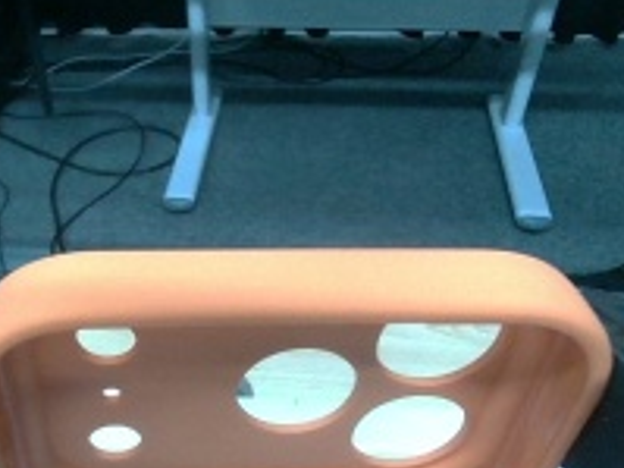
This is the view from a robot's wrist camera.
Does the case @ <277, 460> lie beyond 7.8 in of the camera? nope
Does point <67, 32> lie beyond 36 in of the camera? yep
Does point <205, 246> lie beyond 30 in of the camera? yep
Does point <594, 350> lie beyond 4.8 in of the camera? nope
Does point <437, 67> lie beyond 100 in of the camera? nope
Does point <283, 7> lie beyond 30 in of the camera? yep
